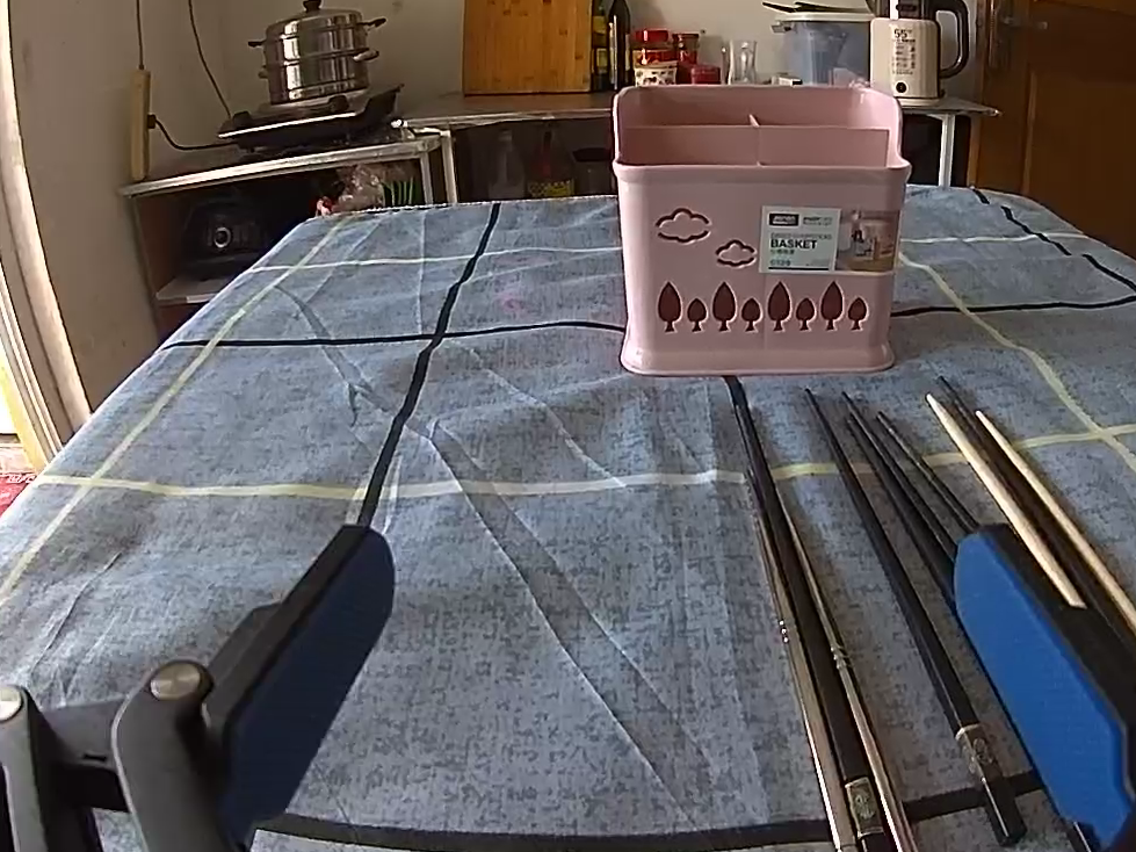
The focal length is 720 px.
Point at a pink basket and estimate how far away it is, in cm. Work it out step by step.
Pixel: (760, 199)
Edges: (622, 230), (898, 227)
Apparent size = sqrt((898 - 622)^2 + (230 - 227)^2) = 276 px
True size: about 13.8 cm
Depth = focal length * true size / apparent size = 720 * 13.8 / 276 = 36.0 cm
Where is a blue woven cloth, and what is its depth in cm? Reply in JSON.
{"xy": [561, 807], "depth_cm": 15.2}
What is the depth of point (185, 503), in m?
0.26
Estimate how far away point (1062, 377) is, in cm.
34.5
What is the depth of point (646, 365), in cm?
37.7
